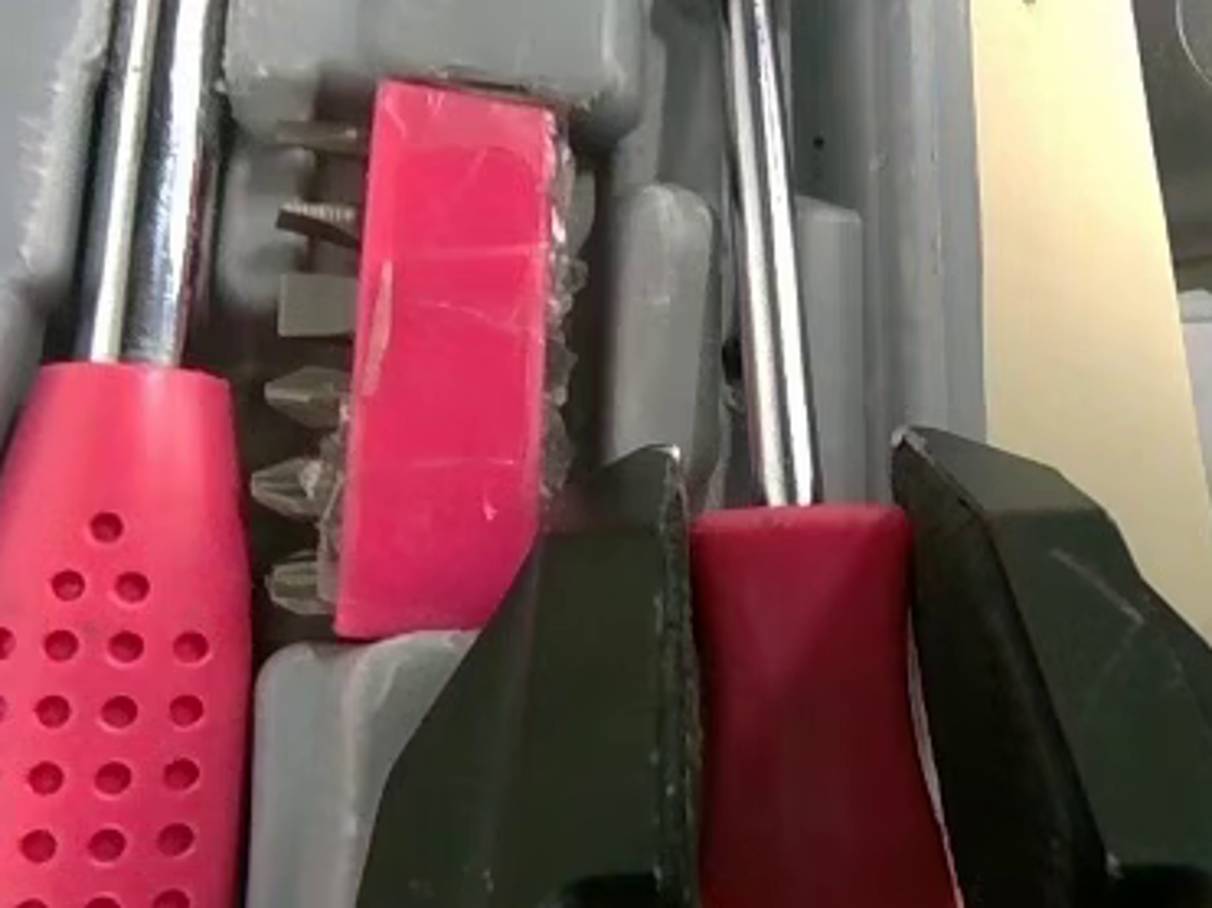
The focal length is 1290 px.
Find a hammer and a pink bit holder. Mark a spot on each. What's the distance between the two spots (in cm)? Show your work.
Hammer: pixel (164, 227), depth ≈ 10.4 cm
Pink bit holder: pixel (445, 334), depth ≈ 10.4 cm
Gap across the image ≈ 2.4 cm
Depth gap = 10.4 - 10.4 = 0.0 cm
Total distance = sqrt(gap across the image^2 + depth gap^2) = sqrt(2.4^2 + 0.0^2) = 2.4 cm
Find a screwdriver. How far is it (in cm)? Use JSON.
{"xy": [743, 63], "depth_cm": 11.6}
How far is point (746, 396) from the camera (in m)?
0.109
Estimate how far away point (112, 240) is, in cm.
10.3
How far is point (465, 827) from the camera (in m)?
0.062
